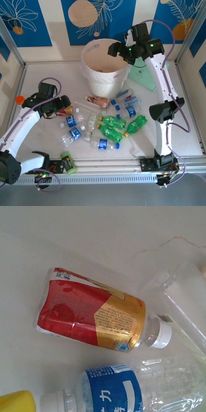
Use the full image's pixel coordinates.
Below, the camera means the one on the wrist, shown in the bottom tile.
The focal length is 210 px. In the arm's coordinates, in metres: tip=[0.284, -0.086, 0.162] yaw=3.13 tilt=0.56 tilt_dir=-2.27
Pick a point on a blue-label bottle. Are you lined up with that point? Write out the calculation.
Blue-label bottle: at (113, 400)
Where the gripper would land: (77, 353)
Gap right in the image ≈ 0.020 m
Gap up in the image ≈ -0.034 m
Image right, in the arm's axes = (cos(yaw), sin(yaw)) = (cos(3.13), sin(3.13)) = (-1.000, 0.012)
Image up, in the arm's axes = (-sin(yaw), cos(yaw)) = (-0.012, -1.000)
Move = gap right × image right + gap up × image up = 0.020 × (-1.000, 0.012) + (-0.034) × (-0.012, -1.000) = (-0.020, 0.034) m
Target = tip + move = (0.284, -0.086) + (-0.020, 0.034) = (0.264, -0.052) m
Length of the move = √((-0.020)² + 0.034²) = 0.039 m
Lined up (within 0.02 m)? 0.039 ≥ 0.02, so no
